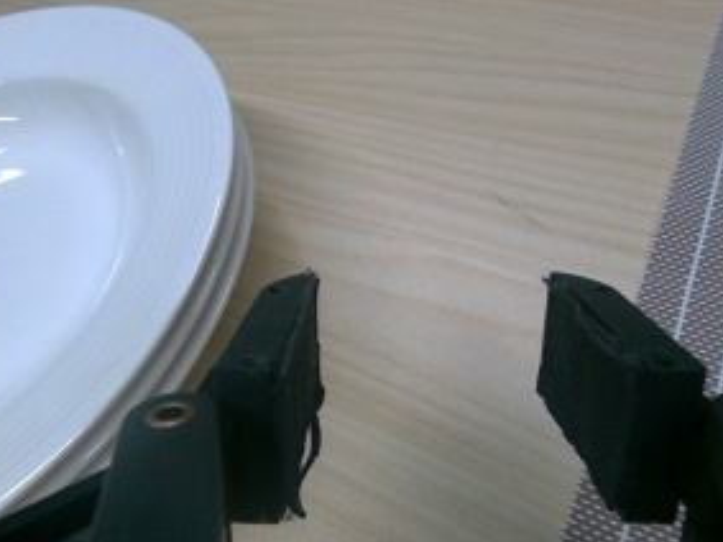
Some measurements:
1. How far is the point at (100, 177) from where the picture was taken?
0.215 m
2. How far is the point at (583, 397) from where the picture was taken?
0.077 m
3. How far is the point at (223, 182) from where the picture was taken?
0.159 m
